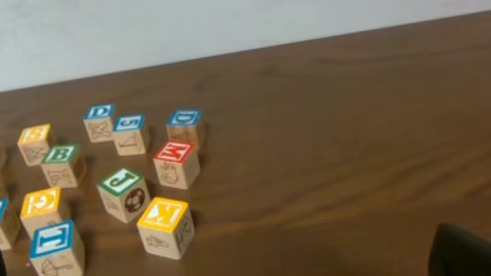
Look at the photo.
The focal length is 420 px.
(1) With x increasing rightward in the image, would sorting the list [the block located at (166, 223), the yellow-faced cube located at (45, 210)] by ascending x leave it unchanged?
Solution: no
(2) Which is horizontally closer to the left edge of the image, the yellow-faced cube located at (45, 210) or the block located at (166, 223)?
Solution: the yellow-faced cube
